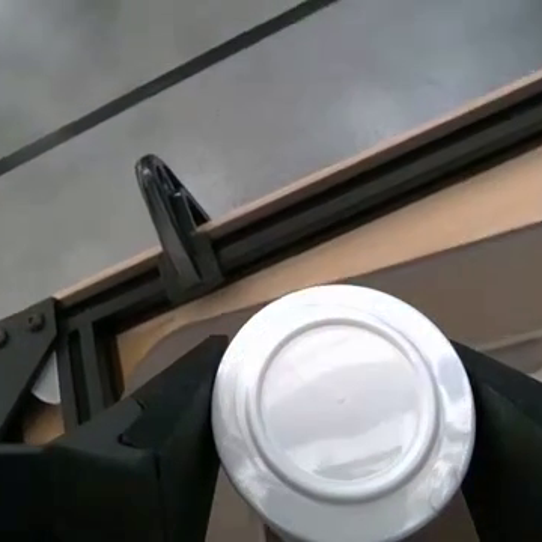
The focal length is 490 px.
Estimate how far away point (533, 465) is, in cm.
6.8
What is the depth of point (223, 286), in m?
0.220
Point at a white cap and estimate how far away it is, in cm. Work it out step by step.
Position in the image: (345, 399)
Endpoints: (213, 413), (473, 413)
Size in the image = 473 − 213 = 260 px
True size ≈ 4.4 cm
Distance = focal length × true size ÷ size in the image = 490 × 4.4 ÷ 260 = 8.3 cm
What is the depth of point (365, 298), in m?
0.090
